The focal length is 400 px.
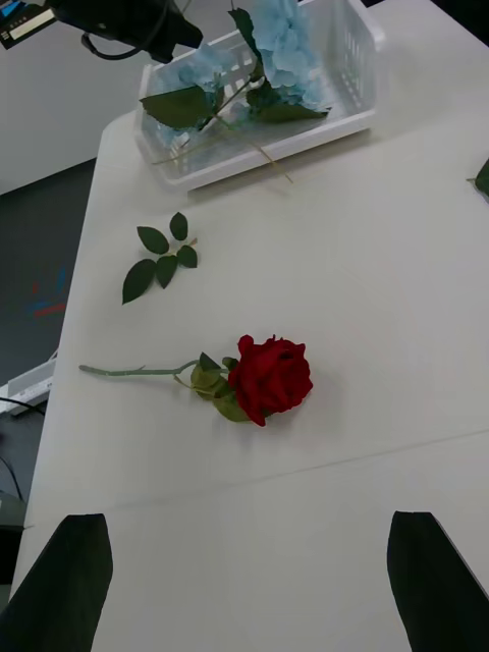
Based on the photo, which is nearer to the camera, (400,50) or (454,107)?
(454,107)

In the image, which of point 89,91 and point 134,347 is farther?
point 89,91

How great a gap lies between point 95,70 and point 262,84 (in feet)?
6.69

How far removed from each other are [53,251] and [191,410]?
6.921 ft

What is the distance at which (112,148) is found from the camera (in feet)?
2.86

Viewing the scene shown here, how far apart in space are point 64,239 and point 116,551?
219.4 centimetres

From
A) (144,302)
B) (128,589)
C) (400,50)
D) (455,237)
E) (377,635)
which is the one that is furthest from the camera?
(400,50)

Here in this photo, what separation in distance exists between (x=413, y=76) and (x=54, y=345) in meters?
1.67

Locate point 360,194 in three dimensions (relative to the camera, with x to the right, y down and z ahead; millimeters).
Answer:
(162, -179, 535)

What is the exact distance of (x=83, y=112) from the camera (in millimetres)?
2397

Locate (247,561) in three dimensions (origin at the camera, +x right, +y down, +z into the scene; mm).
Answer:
(7, 200, 338)

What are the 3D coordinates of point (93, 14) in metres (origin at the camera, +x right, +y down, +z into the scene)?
(-0.180, -0.385, 0.488)

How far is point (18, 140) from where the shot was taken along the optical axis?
2.48m

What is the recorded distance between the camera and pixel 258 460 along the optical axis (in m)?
0.38

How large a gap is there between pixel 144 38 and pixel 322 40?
1.146 ft

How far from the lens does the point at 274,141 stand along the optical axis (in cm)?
65.5

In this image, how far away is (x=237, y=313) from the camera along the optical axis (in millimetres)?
492

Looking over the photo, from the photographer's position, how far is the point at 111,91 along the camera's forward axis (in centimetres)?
230.5

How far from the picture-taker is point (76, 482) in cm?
43.8

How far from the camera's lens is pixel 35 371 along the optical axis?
1.63m

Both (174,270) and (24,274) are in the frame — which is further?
(24,274)

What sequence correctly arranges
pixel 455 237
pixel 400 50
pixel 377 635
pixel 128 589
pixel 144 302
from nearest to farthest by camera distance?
pixel 377 635 → pixel 128 589 → pixel 455 237 → pixel 144 302 → pixel 400 50

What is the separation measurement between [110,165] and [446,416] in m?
0.78
